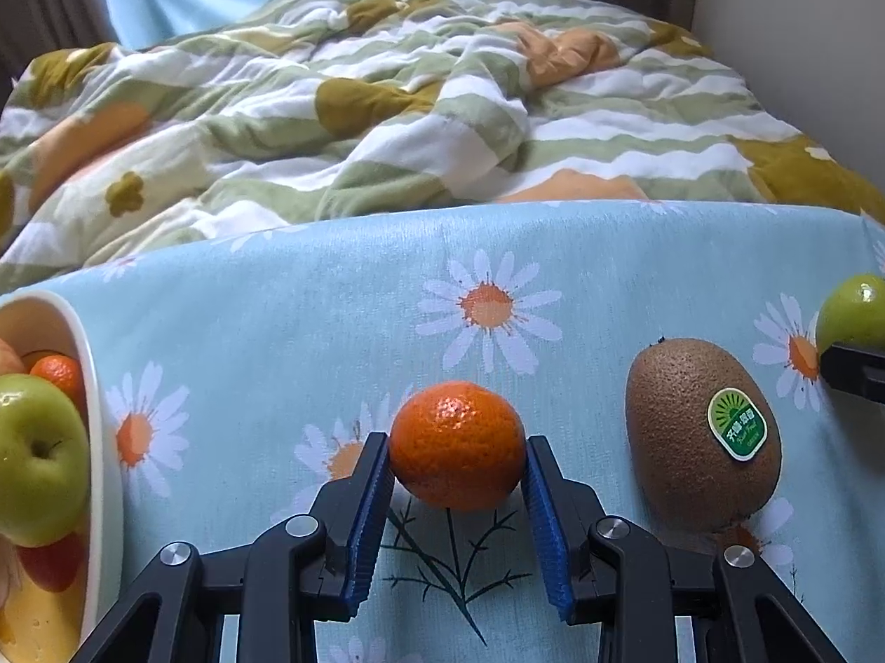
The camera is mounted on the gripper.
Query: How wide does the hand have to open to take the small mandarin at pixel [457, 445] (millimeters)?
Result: roughly 35 millimeters
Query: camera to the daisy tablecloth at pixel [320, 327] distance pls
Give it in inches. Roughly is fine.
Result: 6 inches, roughly.
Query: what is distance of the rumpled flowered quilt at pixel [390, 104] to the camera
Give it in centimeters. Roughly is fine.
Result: About 48 centimeters.
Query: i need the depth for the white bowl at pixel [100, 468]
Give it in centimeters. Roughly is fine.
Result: That's 9 centimeters.
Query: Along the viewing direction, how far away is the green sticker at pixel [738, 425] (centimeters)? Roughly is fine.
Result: Approximately 10 centimeters.
